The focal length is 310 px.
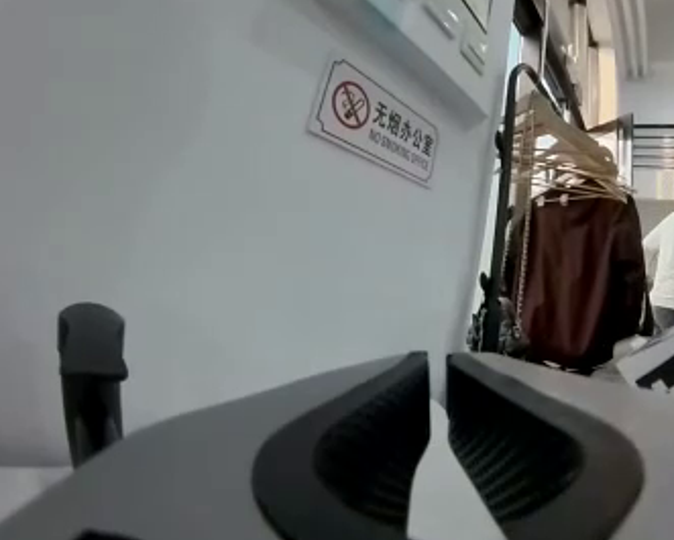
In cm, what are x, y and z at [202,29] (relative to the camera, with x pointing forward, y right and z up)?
(25.4, -15.2, 22.6)

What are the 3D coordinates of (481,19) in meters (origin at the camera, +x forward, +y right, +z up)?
(0.433, 0.262, 0.503)

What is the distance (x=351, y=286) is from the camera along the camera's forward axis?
444 mm

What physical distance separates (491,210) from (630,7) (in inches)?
199.28

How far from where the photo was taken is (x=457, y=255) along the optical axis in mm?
578

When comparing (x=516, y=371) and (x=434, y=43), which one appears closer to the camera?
(x=516, y=371)

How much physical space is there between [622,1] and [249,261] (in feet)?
17.423

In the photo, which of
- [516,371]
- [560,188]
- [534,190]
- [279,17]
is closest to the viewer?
[516,371]

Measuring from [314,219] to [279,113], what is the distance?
134 millimetres

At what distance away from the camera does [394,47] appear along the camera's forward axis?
1.226ft

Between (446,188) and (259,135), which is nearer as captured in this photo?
(259,135)

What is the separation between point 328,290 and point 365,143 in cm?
20.9

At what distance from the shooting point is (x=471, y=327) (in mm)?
584

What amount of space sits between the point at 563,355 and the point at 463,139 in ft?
3.021

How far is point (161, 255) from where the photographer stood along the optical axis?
296 mm

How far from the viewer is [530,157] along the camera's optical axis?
700 mm

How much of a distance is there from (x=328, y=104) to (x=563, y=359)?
1164 mm

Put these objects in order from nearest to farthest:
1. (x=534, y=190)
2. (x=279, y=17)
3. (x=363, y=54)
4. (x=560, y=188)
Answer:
(x=279, y=17)
(x=363, y=54)
(x=560, y=188)
(x=534, y=190)

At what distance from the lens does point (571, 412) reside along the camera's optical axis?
59mm

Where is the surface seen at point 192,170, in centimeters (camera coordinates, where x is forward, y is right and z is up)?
(29.4, -14.5, 9.1)

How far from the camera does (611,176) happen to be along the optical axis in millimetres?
637

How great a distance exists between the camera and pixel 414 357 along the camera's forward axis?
10.8 centimetres
